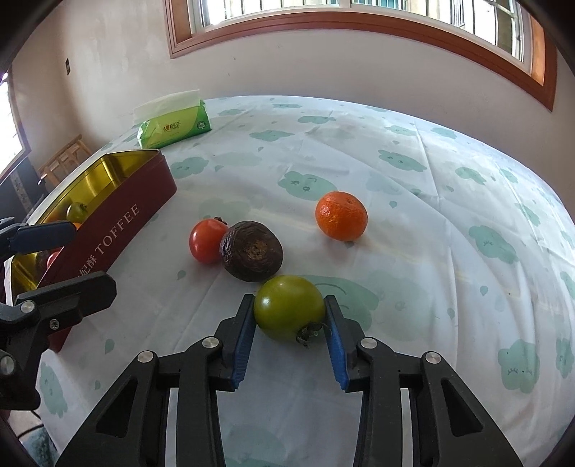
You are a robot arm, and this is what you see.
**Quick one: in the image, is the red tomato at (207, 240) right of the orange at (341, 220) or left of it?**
left

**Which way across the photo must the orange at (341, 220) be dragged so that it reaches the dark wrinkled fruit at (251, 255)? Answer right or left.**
left

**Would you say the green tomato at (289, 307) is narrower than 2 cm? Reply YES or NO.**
NO

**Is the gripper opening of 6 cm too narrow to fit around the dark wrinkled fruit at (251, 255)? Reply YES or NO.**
NO

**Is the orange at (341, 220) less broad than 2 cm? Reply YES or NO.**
NO

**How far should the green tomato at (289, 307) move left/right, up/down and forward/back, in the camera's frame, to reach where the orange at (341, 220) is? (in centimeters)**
right 3.5 cm, up 4.4 cm, forward 4.9 cm

